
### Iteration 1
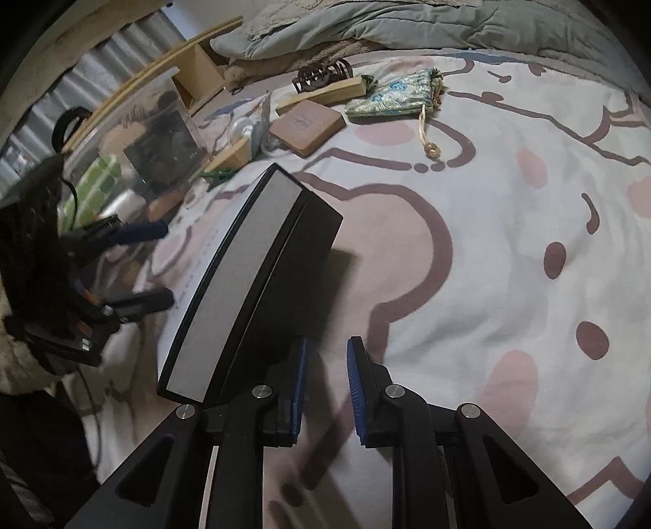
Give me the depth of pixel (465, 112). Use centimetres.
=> 17 centimetres.
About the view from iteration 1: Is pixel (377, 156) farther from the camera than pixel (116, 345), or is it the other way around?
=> Pixel (116, 345).
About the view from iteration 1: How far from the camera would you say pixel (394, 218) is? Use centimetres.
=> 15 centimetres.

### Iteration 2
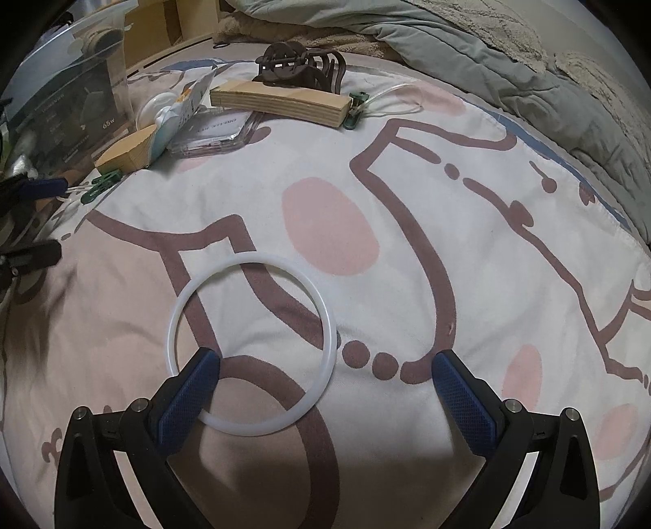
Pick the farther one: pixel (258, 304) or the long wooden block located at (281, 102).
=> The long wooden block located at (281, 102).
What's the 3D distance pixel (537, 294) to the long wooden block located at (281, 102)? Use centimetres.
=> 22 centimetres.
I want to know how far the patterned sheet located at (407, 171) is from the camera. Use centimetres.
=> 14 centimetres.
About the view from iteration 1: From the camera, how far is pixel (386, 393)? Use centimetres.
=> 8 centimetres.
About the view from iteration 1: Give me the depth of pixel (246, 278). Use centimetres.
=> 10 centimetres.
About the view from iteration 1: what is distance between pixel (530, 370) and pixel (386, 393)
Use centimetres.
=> 7 centimetres.
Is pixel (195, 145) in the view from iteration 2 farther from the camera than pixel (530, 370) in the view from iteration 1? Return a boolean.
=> True
